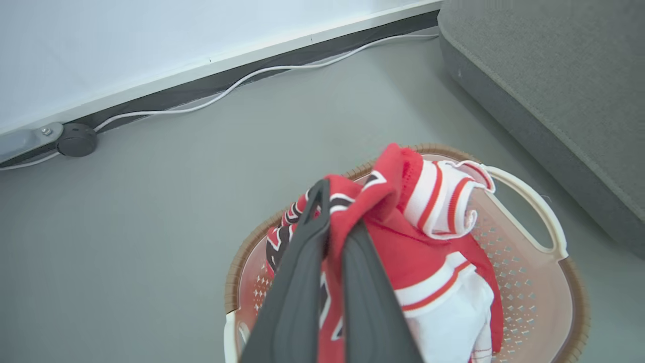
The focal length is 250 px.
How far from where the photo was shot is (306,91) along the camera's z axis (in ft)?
1.534

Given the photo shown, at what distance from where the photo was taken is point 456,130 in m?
0.429

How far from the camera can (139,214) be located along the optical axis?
35.2 centimetres

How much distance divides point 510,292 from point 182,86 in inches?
21.81

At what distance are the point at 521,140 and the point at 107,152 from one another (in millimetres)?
671

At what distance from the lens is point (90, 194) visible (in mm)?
363

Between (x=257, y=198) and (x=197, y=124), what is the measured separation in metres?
0.184

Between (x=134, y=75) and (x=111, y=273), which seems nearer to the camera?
(x=111, y=273)

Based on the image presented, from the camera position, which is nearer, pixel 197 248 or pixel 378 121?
pixel 197 248

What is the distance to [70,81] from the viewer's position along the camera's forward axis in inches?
13.41

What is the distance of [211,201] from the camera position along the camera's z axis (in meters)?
0.363

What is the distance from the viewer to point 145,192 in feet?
1.204

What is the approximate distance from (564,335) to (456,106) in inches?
14.92

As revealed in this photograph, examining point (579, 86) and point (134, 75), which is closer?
point (579, 86)

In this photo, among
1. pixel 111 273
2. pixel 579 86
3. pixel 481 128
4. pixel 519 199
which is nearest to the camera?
pixel 579 86

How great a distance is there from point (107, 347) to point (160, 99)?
36.9 cm

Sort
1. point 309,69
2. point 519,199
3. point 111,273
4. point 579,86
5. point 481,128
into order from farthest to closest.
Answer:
point 309,69 > point 481,128 > point 519,199 > point 111,273 > point 579,86

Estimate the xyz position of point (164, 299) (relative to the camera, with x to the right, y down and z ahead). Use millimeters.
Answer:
(-198, 158, 302)

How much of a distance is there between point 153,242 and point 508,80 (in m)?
0.546

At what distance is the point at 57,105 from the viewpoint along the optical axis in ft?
1.167

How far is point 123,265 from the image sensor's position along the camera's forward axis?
31.8 centimetres

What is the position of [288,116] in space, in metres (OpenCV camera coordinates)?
(-0.059, -0.104, 0.440)

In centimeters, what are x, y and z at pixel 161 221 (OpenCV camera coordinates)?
(-23.0, 6.8, 34.7)
